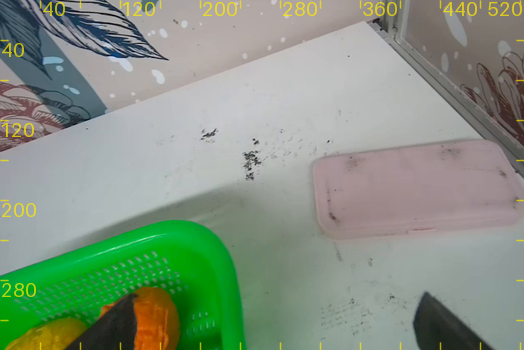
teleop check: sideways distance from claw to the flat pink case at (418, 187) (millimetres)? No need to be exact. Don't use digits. Right by one hundred fifty millimetres.
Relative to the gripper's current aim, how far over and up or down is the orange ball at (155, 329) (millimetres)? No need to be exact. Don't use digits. Left by ninety-seven millimetres, then down by one hundred thirty-eight millimetres.
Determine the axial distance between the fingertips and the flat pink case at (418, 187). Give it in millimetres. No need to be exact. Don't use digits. One hundred eighty-three millimetres.
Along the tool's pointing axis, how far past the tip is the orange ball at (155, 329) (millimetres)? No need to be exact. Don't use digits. Eighty-two millimetres.
